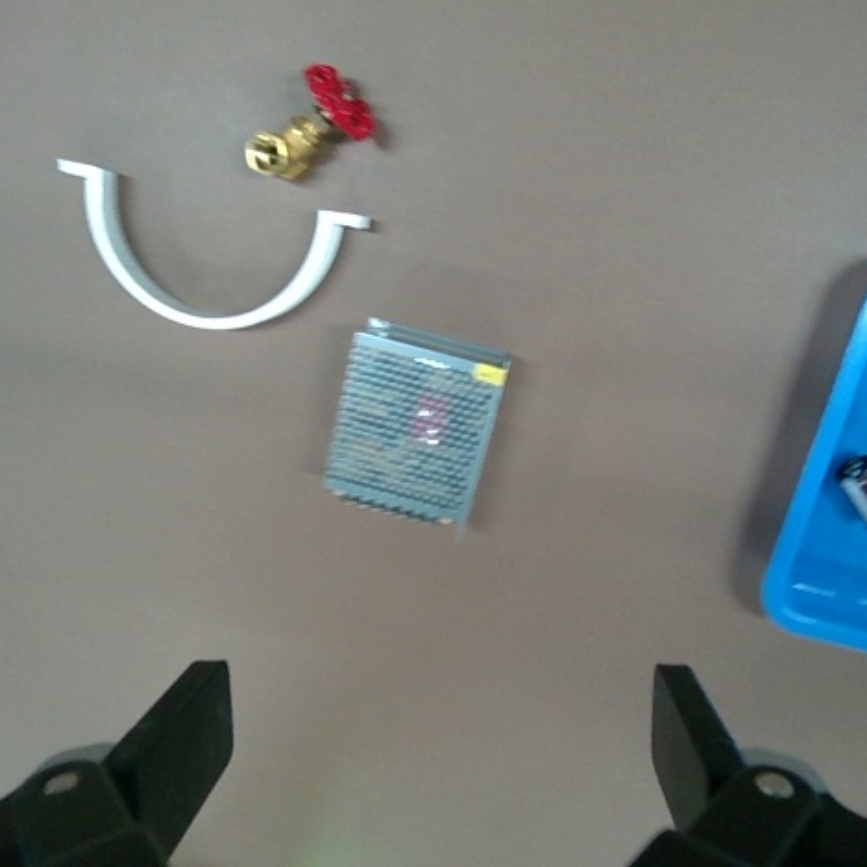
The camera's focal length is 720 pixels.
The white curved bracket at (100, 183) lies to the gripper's left.
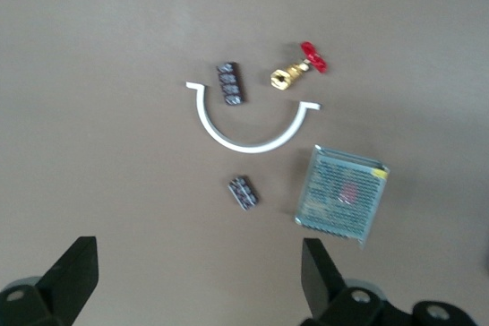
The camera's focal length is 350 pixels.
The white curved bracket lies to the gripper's right.
